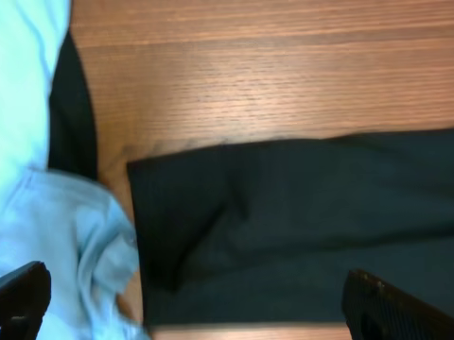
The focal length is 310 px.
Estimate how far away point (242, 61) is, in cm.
28.6
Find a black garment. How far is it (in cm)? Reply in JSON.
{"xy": [268, 215], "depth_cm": 30.4}
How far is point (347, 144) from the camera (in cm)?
30.0
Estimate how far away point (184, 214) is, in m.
0.301
